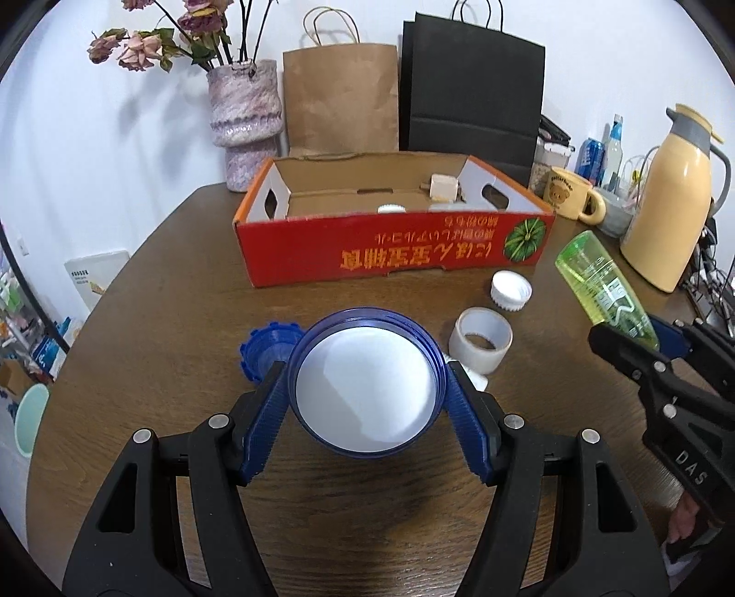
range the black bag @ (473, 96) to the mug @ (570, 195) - 249 millimetres
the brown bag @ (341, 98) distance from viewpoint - 402 millimetres
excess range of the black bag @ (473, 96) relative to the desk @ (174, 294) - 115 millimetres
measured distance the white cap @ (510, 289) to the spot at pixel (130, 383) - 345 millimetres
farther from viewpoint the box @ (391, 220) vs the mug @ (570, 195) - The mug
